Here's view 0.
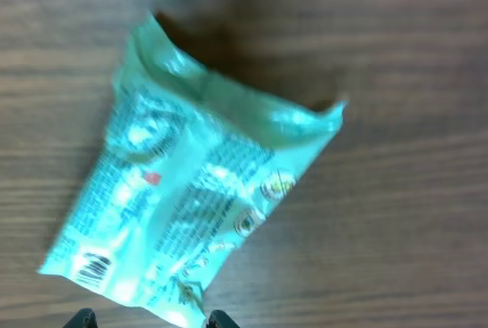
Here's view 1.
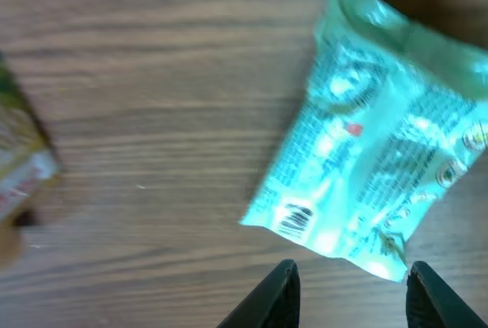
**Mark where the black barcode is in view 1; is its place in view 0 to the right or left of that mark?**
Left.

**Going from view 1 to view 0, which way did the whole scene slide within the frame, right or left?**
Left.

